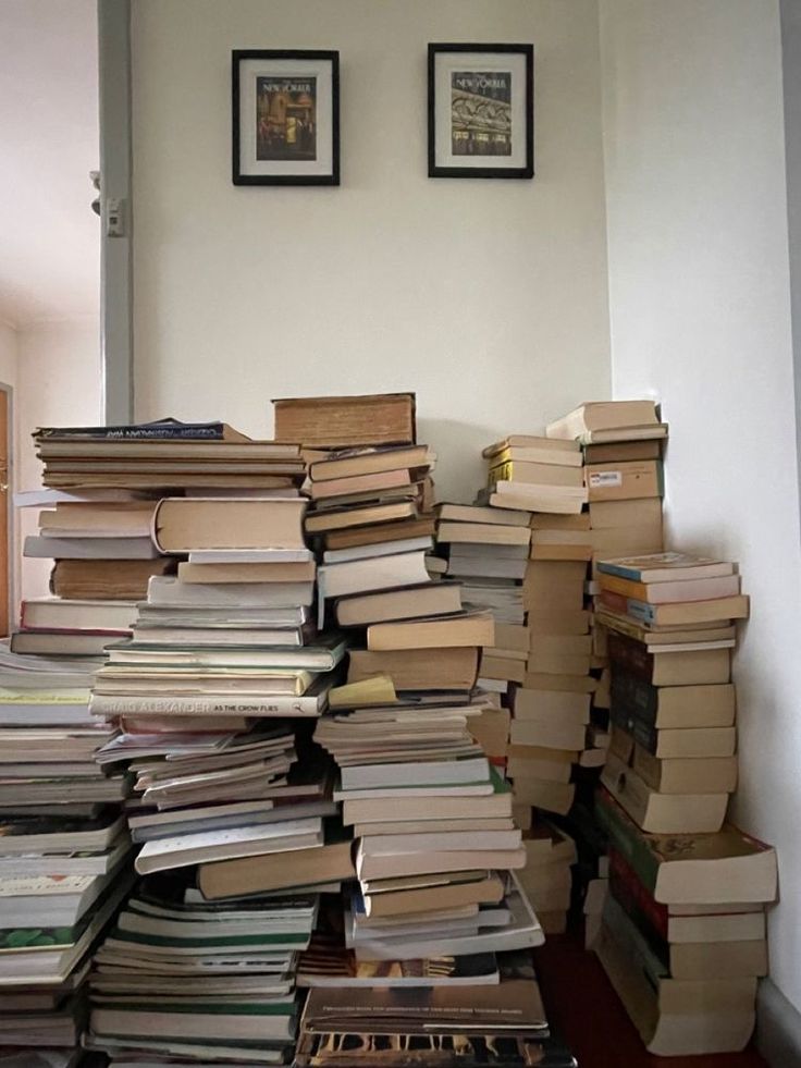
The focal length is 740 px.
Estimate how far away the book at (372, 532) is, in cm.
106.1
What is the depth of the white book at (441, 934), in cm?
95.7
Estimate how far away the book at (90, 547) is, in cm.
103.4
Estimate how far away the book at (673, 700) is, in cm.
108.9
